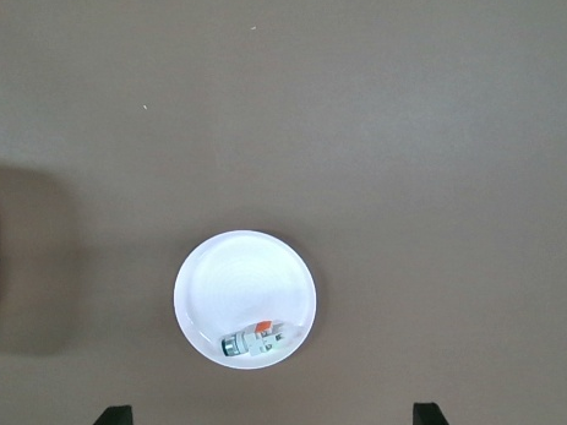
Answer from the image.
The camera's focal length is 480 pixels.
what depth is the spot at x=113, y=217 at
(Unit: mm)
632
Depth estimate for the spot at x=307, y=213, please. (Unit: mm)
611
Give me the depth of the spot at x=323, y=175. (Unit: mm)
605
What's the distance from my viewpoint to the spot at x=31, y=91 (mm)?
627
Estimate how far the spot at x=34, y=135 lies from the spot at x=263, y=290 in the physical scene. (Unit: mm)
359
